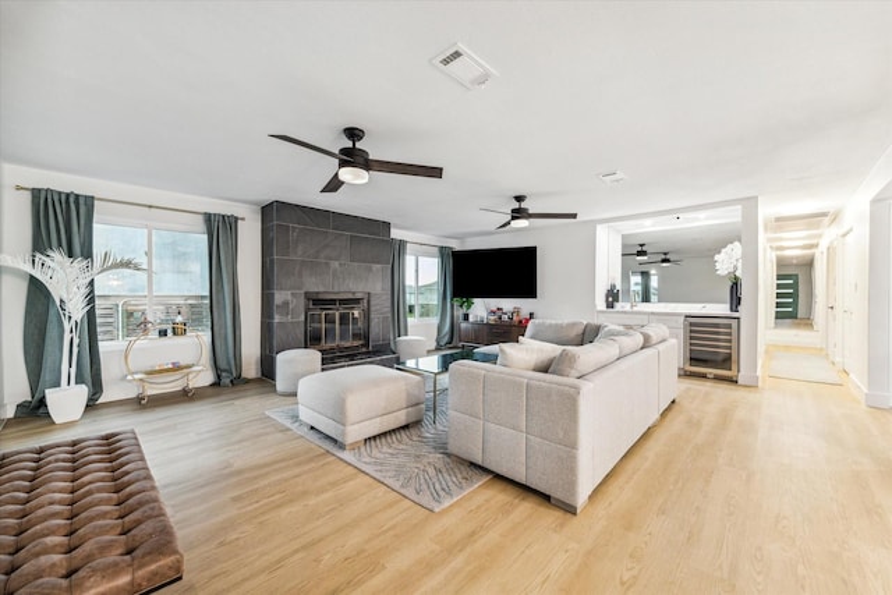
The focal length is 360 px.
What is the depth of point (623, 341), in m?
2.975
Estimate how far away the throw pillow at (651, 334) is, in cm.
355.7
